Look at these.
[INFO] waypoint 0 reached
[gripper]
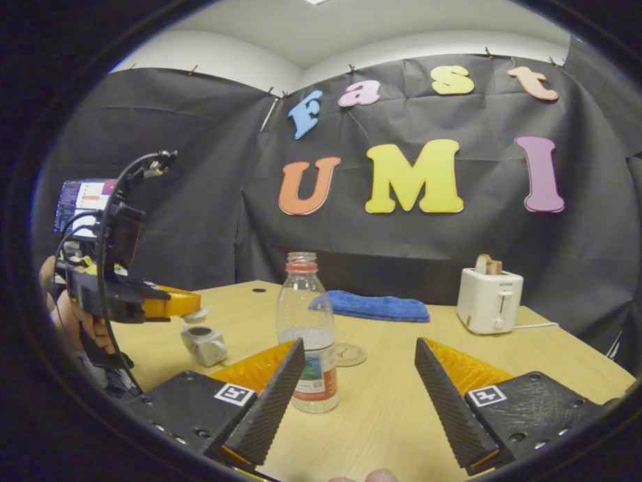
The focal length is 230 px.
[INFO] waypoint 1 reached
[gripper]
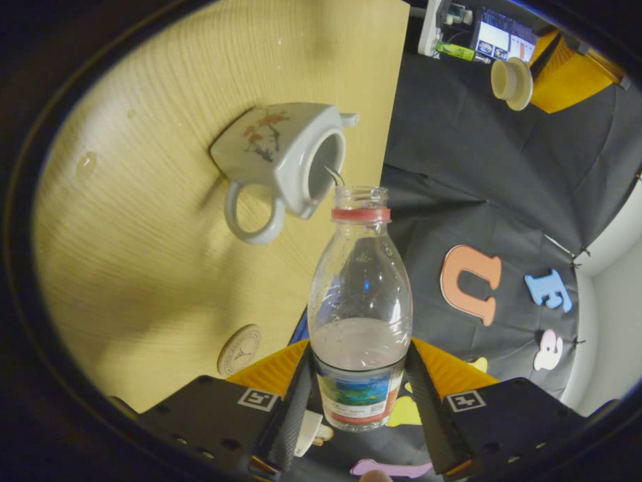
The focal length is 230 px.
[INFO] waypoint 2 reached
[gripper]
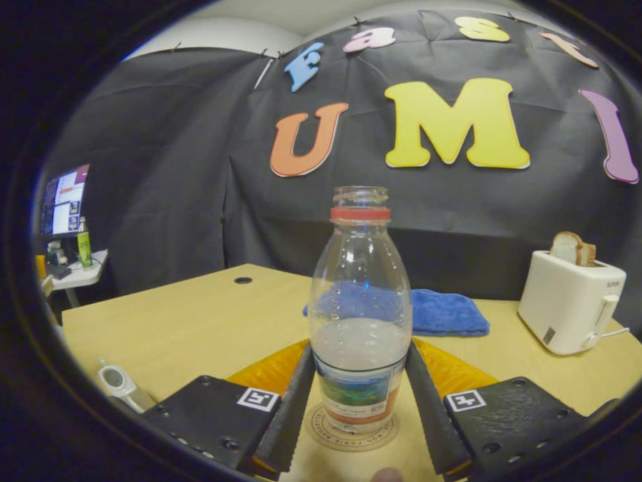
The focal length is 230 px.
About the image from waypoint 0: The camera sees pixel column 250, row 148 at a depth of 137.6cm.
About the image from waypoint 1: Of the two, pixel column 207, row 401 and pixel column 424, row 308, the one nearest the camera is pixel column 207, row 401.
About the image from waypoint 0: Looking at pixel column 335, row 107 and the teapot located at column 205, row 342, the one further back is pixel column 335, row 107.
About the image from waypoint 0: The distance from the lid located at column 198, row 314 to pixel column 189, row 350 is 8.7cm.
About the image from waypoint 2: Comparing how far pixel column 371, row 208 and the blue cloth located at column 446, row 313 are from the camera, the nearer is pixel column 371, row 208.
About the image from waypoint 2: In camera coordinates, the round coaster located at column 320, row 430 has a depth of 12.8cm.
